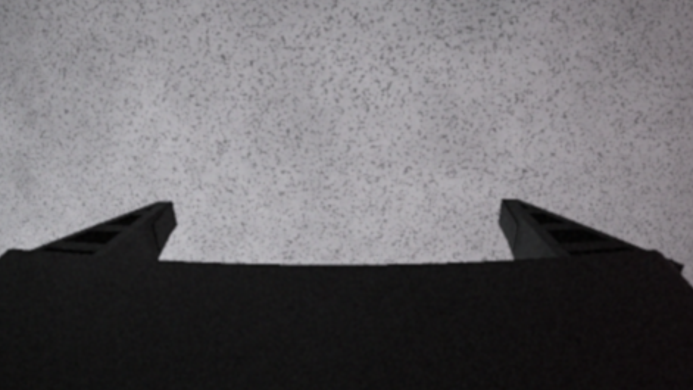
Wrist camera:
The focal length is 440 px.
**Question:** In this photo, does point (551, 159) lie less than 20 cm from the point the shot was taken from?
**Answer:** Nope

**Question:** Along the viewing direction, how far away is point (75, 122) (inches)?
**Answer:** Looks like 12 in.

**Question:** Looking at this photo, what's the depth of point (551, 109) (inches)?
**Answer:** The depth is 11 in.

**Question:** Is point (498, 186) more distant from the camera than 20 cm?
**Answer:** Yep

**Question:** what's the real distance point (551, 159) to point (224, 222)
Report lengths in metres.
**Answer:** Approximately 0.25 m.

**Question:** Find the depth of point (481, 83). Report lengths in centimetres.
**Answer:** Looks like 27 cm.

